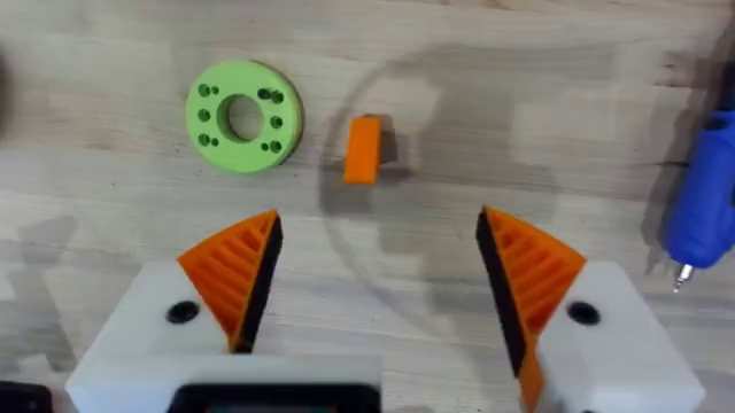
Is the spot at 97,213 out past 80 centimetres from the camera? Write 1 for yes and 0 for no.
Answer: 0
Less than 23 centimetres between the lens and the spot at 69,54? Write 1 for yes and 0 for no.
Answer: 0
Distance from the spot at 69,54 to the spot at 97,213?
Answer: approx 13.5 centimetres
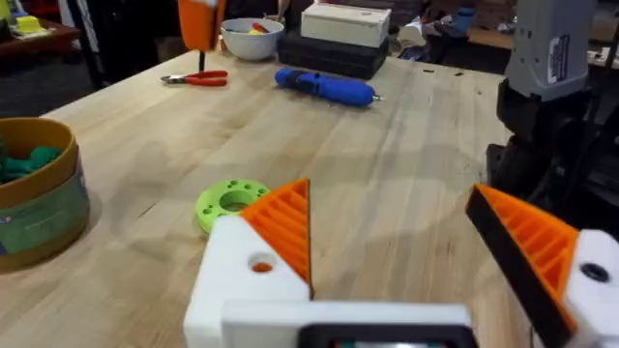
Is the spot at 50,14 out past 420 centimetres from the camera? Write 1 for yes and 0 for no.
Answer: 0
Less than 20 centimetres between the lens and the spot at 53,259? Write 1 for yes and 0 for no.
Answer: 0
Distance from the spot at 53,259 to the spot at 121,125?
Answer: approx 28.5 centimetres
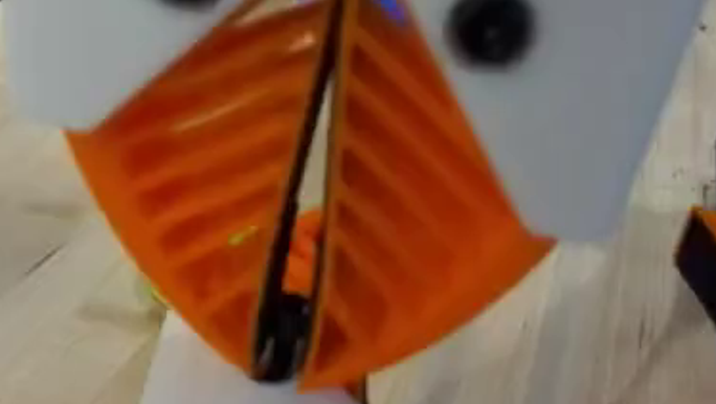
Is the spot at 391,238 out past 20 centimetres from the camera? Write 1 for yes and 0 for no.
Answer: 0
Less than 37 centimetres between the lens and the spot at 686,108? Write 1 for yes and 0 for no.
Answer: 0
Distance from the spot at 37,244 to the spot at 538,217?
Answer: approx 38.1 centimetres
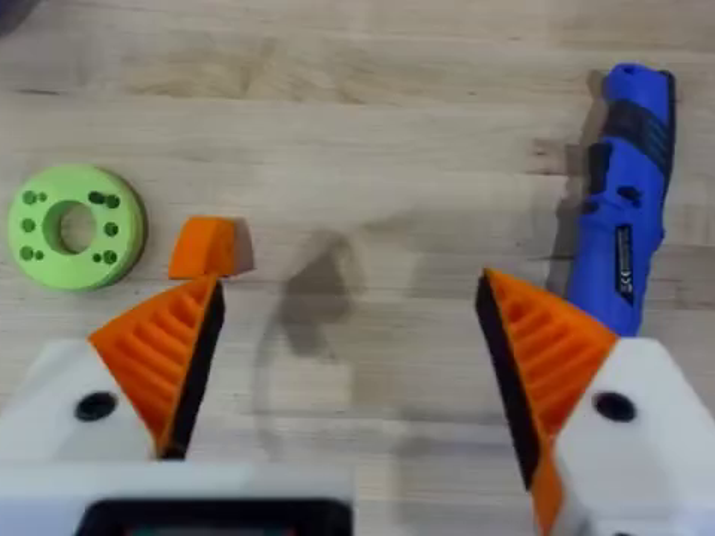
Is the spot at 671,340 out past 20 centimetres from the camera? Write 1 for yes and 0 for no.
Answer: 1
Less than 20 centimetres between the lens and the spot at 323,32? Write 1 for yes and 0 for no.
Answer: 0
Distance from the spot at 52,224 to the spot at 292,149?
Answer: approx 17.7 centimetres
